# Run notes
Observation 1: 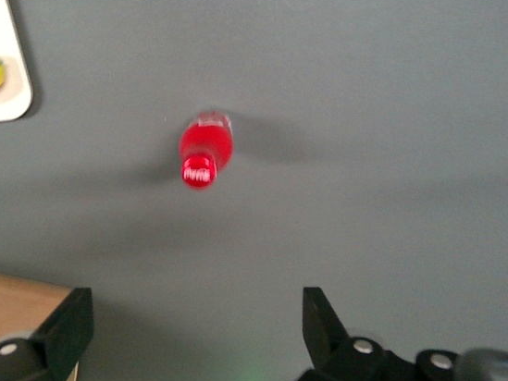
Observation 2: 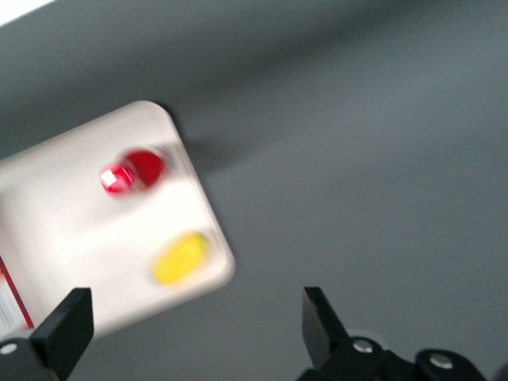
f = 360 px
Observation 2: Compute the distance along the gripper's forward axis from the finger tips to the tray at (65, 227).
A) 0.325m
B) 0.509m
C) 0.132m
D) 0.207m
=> A
